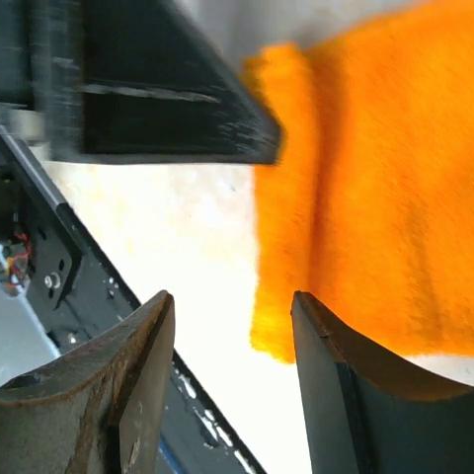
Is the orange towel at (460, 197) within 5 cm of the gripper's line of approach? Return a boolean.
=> false
